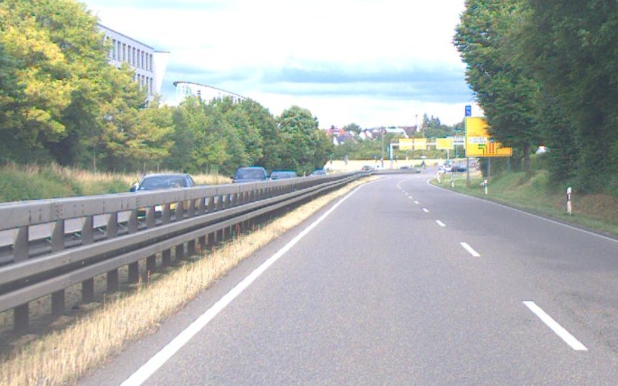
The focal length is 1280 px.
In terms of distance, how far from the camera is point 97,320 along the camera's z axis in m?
12.7

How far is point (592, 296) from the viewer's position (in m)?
15.5

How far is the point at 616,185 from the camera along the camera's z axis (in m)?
54.1

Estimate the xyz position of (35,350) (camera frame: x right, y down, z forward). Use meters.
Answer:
(-2.20, 1.22, 10.54)

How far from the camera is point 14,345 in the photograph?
11005mm

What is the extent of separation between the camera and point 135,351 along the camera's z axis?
35.6ft

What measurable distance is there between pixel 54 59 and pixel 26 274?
6728 cm

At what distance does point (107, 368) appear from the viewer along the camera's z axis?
10.0 m

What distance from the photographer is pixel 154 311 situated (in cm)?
1318

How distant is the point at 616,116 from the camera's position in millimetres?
53646

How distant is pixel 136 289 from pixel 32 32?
64.8m

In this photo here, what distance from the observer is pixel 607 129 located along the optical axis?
5877 centimetres

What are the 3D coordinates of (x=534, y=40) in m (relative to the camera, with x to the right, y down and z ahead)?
(10.00, -6.45, 56.24)

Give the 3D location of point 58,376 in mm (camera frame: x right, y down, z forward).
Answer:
(-1759, 1230, 9189)
